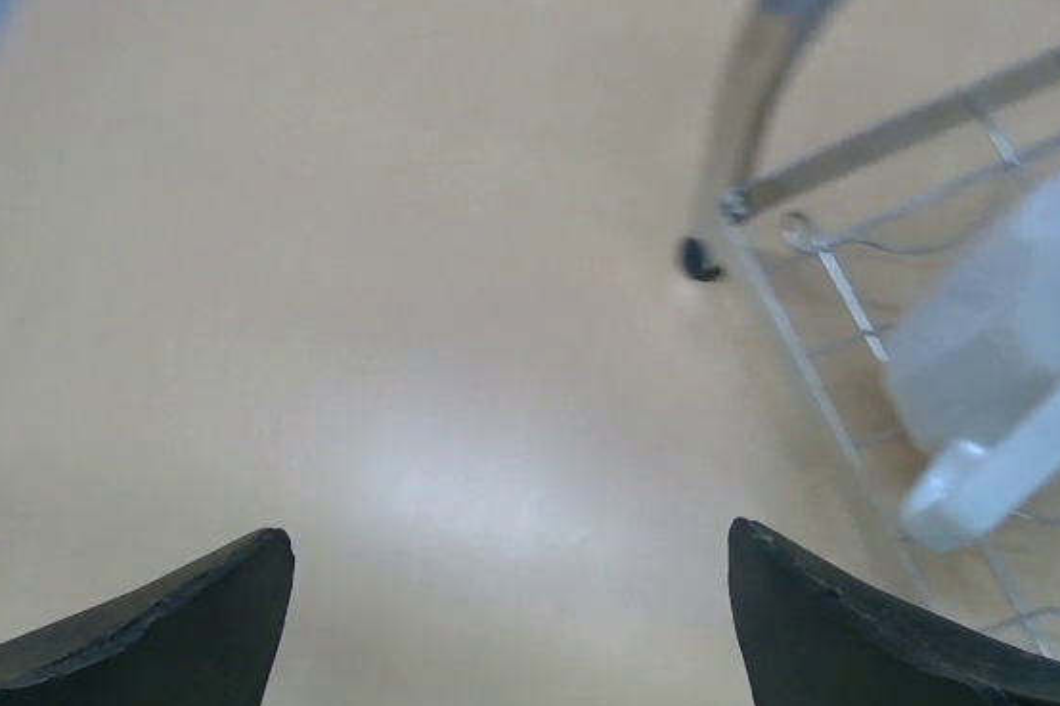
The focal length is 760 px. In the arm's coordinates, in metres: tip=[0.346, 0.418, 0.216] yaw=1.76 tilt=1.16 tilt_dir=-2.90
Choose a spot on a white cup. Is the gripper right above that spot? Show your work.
White cup: pixel (1013, 377)
Where the gripper would land: (575, 609)
Gap right in the picture ≈ 0.133 m
Gap up in the picture ≈ 0.053 m
Picture right, in the arm's axes = (cos(yaw), sin(yaw)) = (cos(1.76), sin(1.76)) = (-0.188, 0.982)
Picture up, in the arm's axes = (-sin(yaw), cos(yaw)) = (-0.982, -0.188)
Move = gap right * picture right + gap up * picture up = 0.133 * (-0.188, 0.982) + 0.053 * (-0.982, -0.188) = (-0.077, 0.121) m
Goal = tip + move = (0.346, 0.418) + (-0.077, 0.121) = (0.269, 0.539) m
Length of the move = sqrt((-0.077)^2 + 0.121^2) = 0.143 m
Lined up (within 0.02 m)? 0.143 >= 0.02, so no
